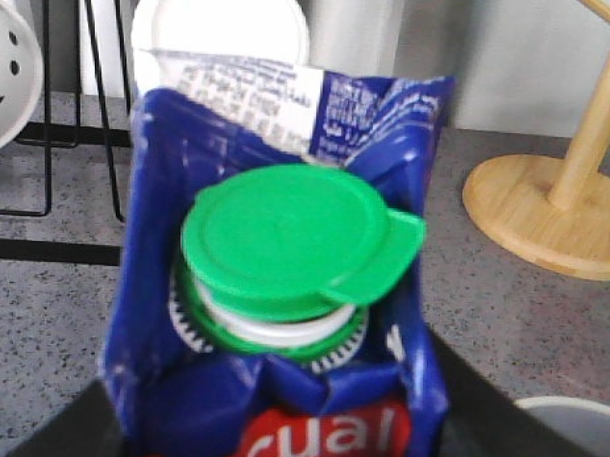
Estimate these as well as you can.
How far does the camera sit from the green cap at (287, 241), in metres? Around 0.087 metres.
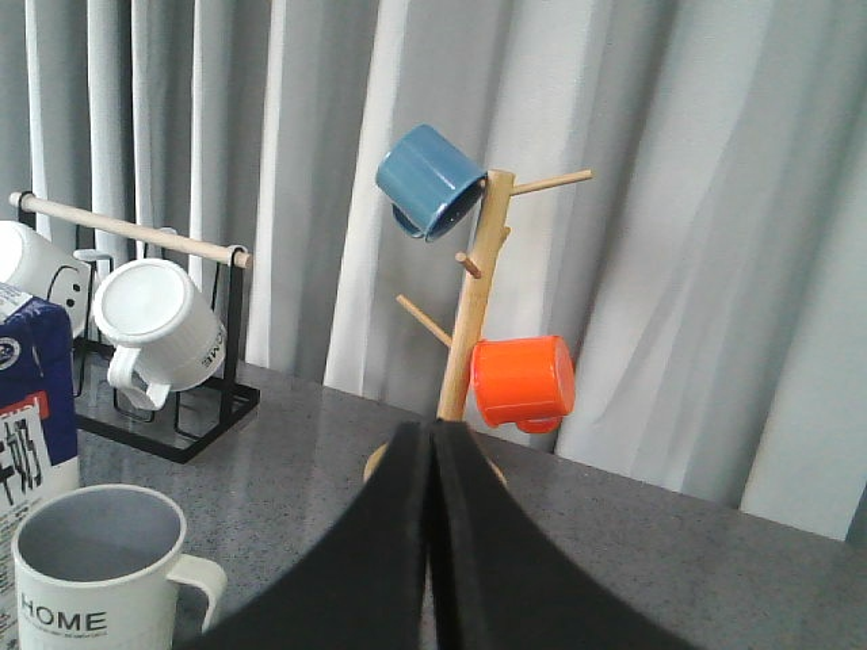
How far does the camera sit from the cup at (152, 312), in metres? Around 0.520 metres.
